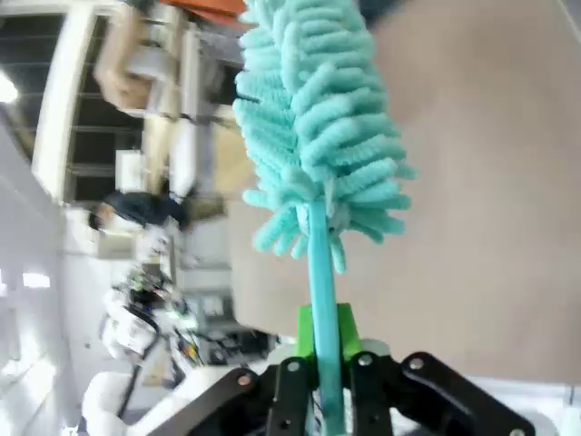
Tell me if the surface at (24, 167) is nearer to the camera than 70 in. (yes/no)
No.
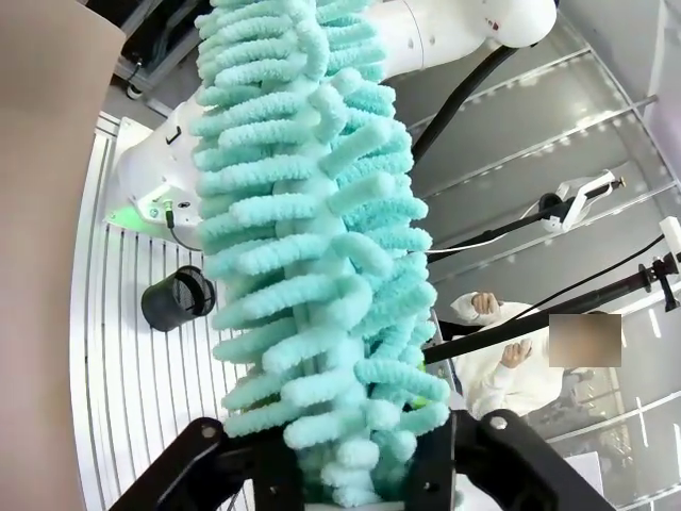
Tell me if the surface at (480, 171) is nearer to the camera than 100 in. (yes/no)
Yes.
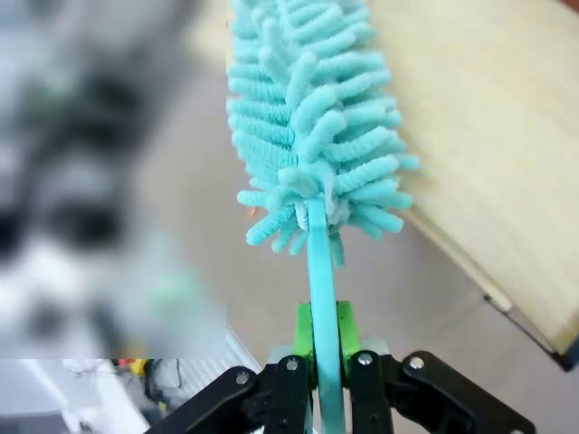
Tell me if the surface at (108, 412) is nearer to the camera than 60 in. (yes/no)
Yes.
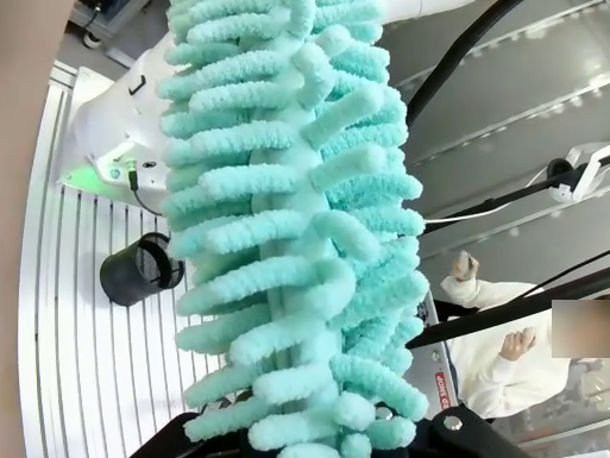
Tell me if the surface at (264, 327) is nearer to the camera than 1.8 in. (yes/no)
No.
